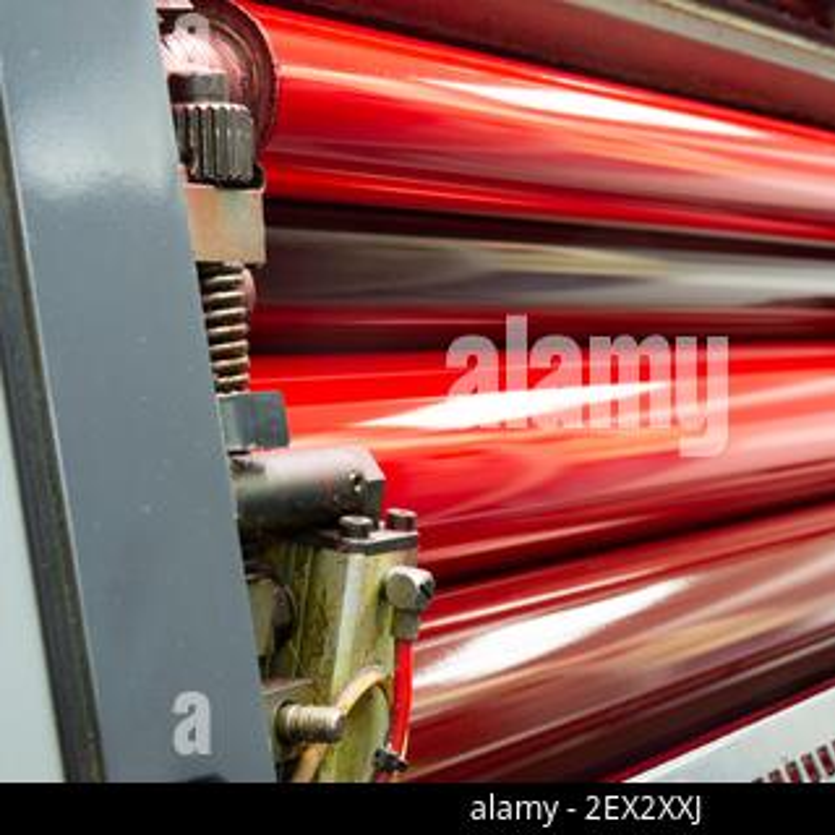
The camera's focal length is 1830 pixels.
How much length does the spring at column 225, row 322 have?
Options: 2.5 cm | 5.4 cm
5.4 cm
Jaw opening for the spring at column 225, row 322? (in centimetres)
1.8 cm
Depth reading at the cylindrical roller at column 640, row 431?
Options: 118.2 cm | 60.6 cm | 15.9 cm | 31.0 cm
118.2 cm
Estimate the camera's range to the spring at column 225, row 322.
Options: 36.7 cm | 53.4 cm | 77.6 cm | 112.7 cm
77.6 cm
